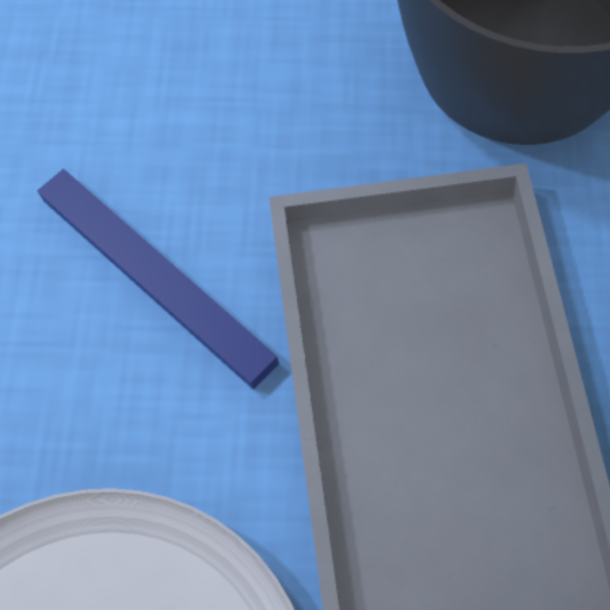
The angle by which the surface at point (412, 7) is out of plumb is 5 degrees.
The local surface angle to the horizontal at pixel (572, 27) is 0 degrees.
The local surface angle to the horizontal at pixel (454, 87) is 78 degrees.
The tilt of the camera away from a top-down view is 23 degrees.
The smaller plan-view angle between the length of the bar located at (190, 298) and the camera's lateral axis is 44 degrees.
